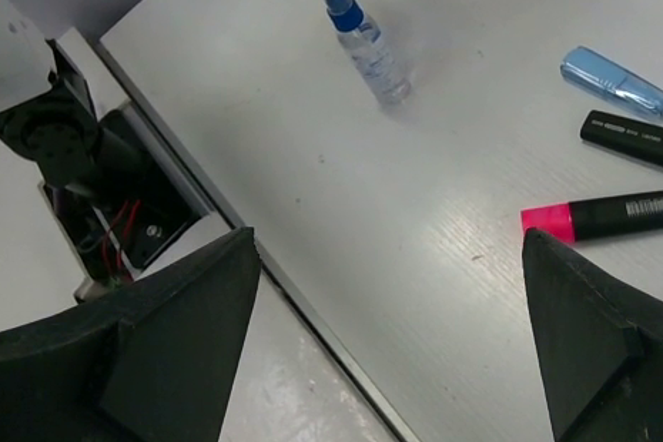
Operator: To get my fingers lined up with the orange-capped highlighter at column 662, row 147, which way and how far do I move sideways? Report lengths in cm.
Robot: 16.8 centimetres right
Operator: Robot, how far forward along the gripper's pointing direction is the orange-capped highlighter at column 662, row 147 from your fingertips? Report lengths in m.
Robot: 0.164 metres
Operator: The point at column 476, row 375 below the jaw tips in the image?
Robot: yes
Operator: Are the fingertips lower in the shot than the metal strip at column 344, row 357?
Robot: no
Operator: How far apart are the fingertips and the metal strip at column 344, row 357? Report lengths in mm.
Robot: 263 millimetres
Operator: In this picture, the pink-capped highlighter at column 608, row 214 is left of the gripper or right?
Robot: right
